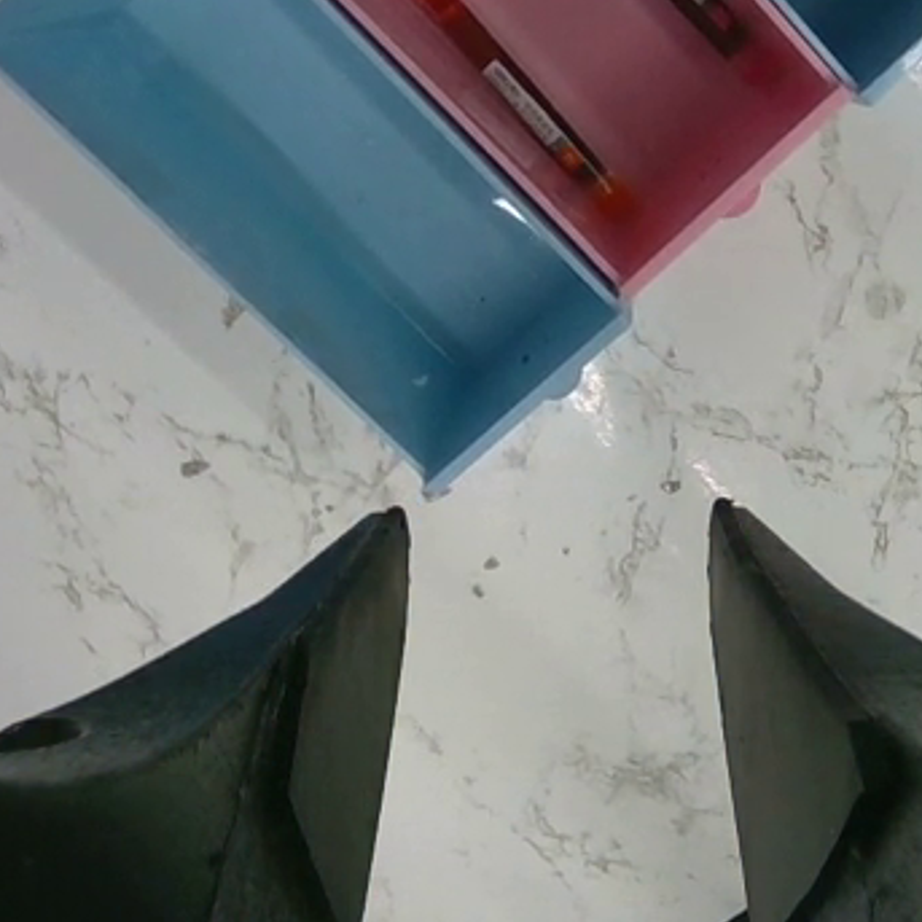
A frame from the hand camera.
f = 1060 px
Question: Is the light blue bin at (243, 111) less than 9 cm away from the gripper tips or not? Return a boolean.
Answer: false

